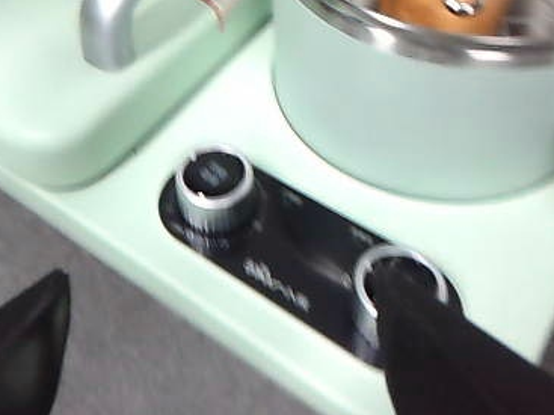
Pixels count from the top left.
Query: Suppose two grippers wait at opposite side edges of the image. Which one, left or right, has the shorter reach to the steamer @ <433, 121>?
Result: right
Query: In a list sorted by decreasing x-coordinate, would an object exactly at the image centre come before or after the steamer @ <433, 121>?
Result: after
